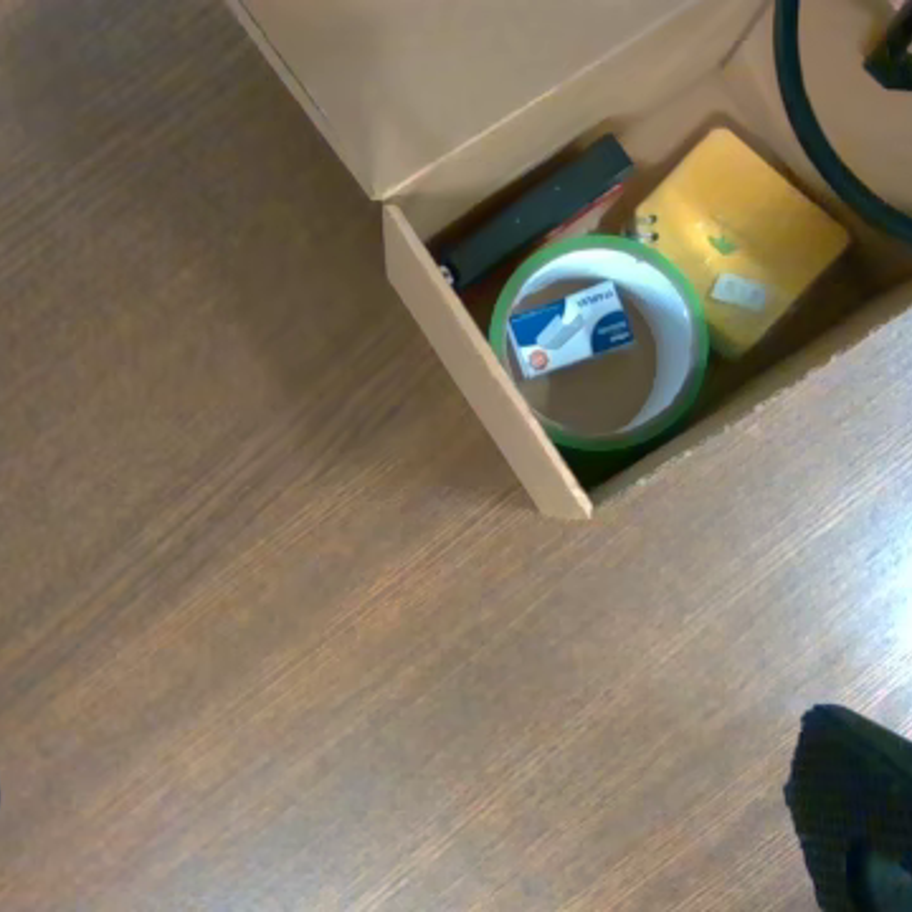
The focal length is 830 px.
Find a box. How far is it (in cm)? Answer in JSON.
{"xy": [454, 89], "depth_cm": 29.6}
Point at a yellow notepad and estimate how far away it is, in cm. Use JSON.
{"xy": [751, 239], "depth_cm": 36.5}
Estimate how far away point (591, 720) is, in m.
0.380
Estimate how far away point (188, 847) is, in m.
0.379
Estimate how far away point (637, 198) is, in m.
0.387
